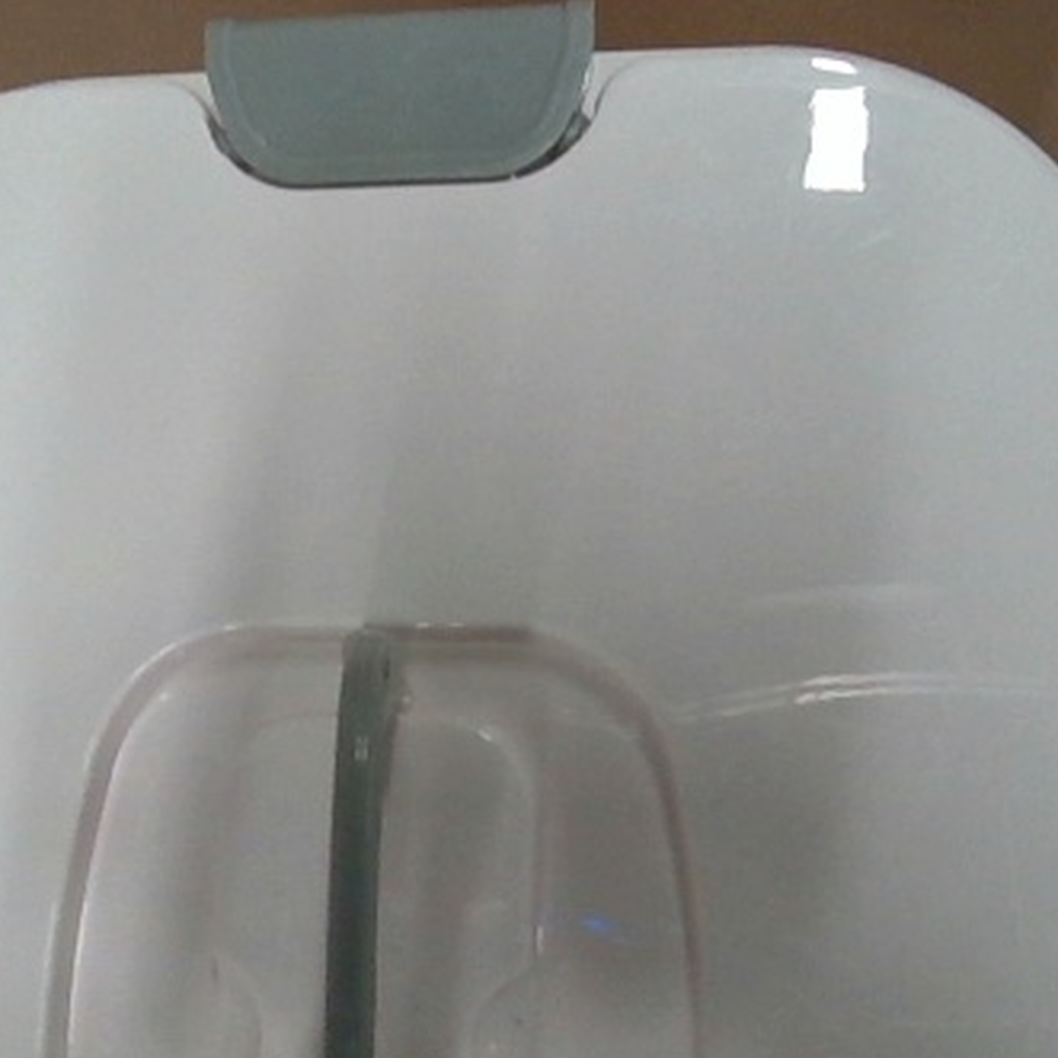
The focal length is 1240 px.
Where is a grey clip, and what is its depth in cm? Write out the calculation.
Location: (455, 91)
Edge pixels: (214, 107), (581, 88)
Apparent size = sqrt((581 - 214)^2 + (107 - 88)^2) = 367 px
Actual size: about 5.6 cm
Depth = focal length * actual size / apparent size = 1240 * 5.6 / 367 = 18.9 cm
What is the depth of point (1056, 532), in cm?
17.3
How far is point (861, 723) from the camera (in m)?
0.177
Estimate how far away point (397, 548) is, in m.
0.191
